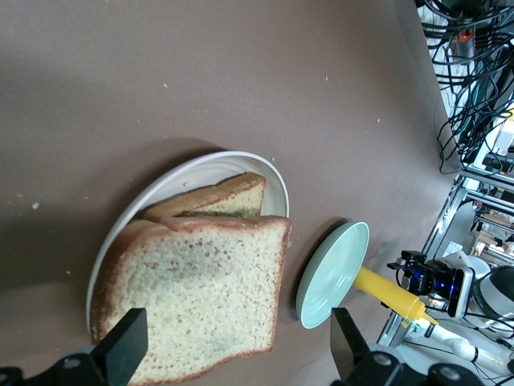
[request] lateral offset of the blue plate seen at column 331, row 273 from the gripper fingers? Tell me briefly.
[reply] Just about 13.7 centimeters to the right.
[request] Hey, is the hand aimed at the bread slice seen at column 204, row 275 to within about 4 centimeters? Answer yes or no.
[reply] yes
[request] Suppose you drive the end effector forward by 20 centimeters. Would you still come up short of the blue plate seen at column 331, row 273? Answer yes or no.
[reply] yes
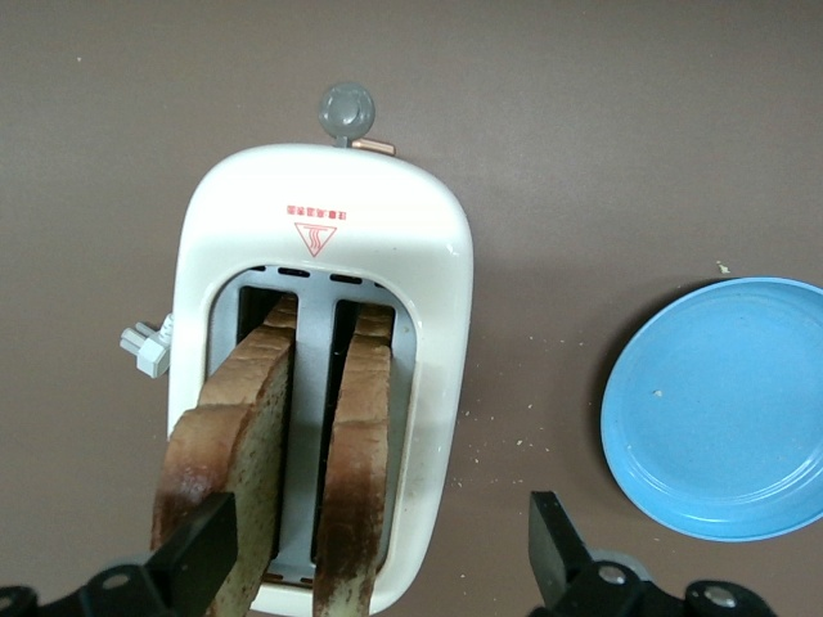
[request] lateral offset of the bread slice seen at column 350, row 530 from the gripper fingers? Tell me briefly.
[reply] Just about 0.9 centimeters to the left.
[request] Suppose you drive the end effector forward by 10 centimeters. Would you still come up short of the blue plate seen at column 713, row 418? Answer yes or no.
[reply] yes
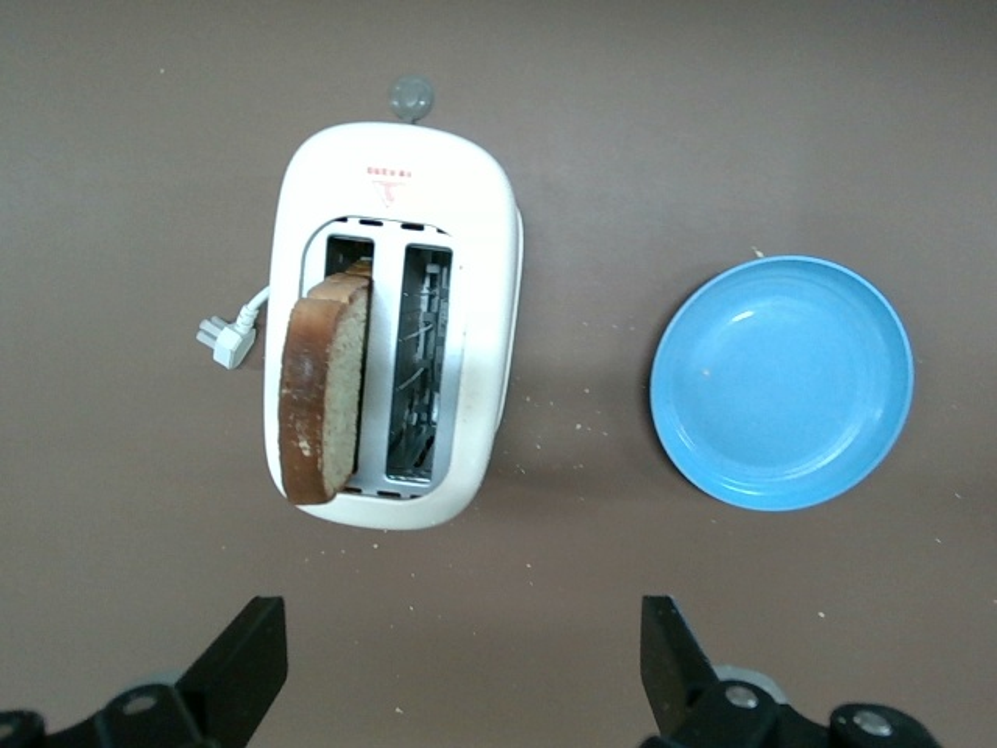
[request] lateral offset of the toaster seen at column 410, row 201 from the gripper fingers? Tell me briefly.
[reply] Just about 3.8 centimeters to the left.
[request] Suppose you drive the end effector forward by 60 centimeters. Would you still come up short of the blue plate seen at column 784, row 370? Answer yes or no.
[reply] no
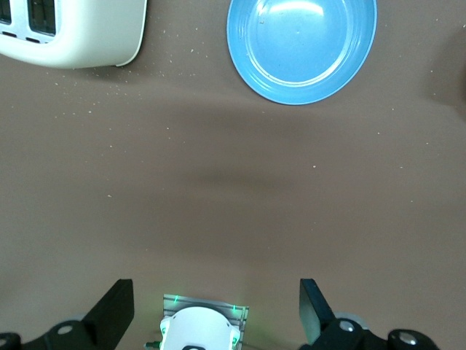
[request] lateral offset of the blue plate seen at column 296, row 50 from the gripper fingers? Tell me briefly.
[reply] Just about 9.8 centimeters to the right.
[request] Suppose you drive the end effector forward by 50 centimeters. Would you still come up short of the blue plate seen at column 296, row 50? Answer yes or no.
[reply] no
